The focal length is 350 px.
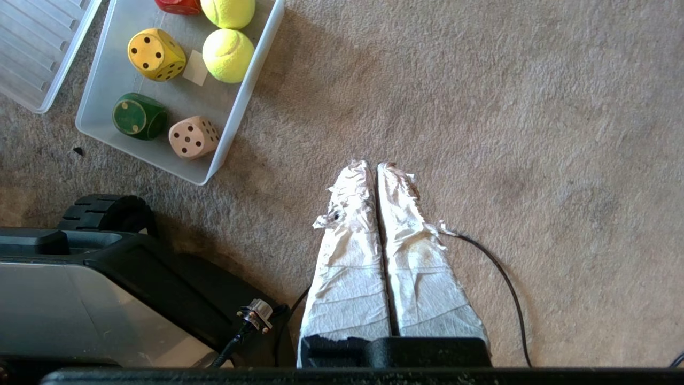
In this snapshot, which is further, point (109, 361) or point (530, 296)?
point (530, 296)

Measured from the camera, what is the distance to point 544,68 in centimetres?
48.4

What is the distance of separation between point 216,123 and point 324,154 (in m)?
0.164

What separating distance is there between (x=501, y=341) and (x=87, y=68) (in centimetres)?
78.4

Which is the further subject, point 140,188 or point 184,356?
point 140,188

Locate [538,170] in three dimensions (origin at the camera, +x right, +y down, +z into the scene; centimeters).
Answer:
(29.5, -3.7, 51.9)

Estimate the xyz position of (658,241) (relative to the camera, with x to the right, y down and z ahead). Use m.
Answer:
(0.509, 0.074, 0.555)

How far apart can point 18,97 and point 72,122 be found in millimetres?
70

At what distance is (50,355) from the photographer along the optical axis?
0.317m

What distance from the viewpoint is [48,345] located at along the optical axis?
0.314 metres

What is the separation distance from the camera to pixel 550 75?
48.6 centimetres

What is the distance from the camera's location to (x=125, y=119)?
461 mm

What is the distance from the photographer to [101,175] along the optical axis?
53.8cm

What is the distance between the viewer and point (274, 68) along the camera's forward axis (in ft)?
1.627

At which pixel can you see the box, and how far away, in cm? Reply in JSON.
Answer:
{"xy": [242, 96], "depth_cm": 44.9}

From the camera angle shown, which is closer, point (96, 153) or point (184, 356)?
point (184, 356)

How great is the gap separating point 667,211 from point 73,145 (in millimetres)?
932

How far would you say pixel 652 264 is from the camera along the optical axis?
0.565 metres
